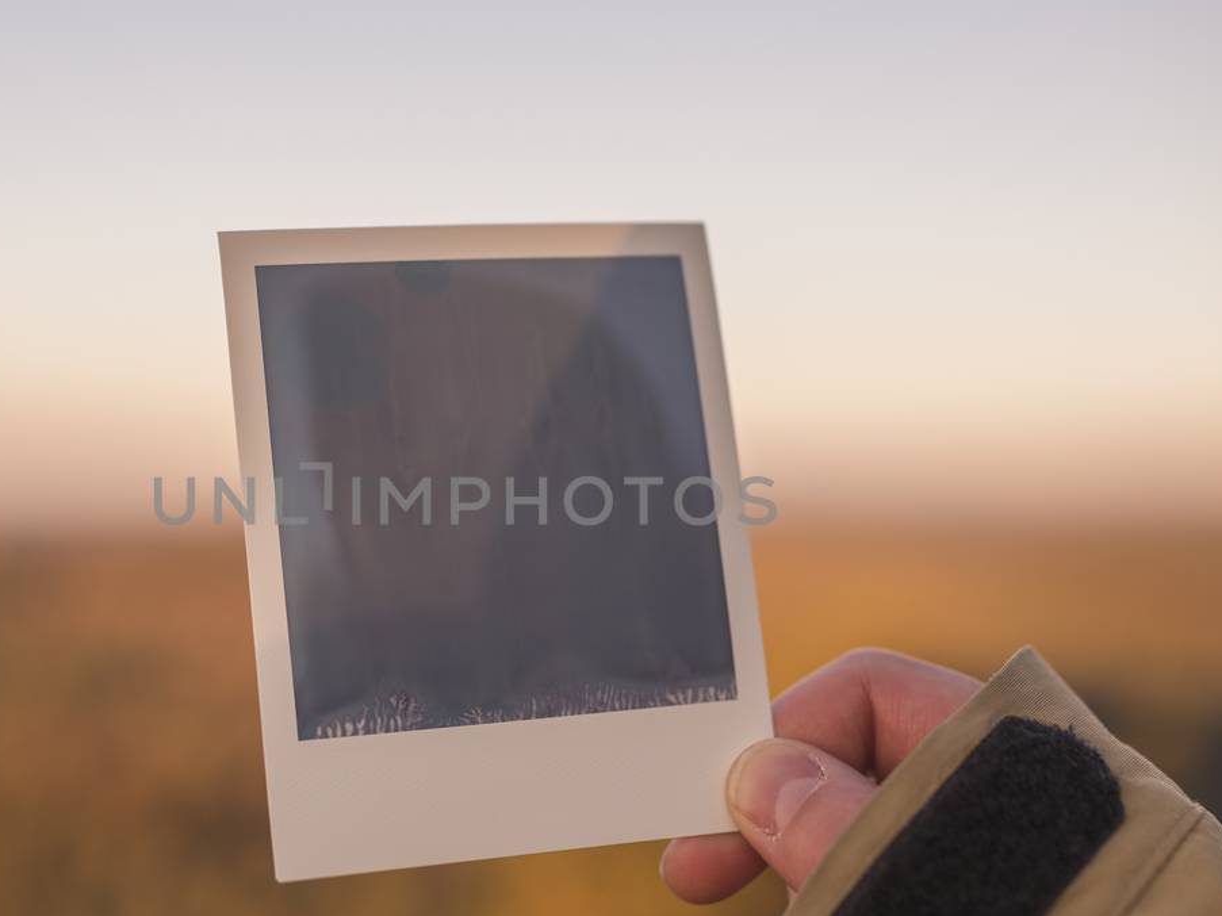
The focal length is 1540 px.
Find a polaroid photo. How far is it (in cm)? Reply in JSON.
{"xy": [487, 541], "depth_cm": 27.1}
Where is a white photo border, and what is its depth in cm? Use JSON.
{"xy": [500, 757], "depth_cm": 26.3}
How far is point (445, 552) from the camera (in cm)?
26.9
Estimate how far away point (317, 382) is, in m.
0.268
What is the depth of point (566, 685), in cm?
26.9
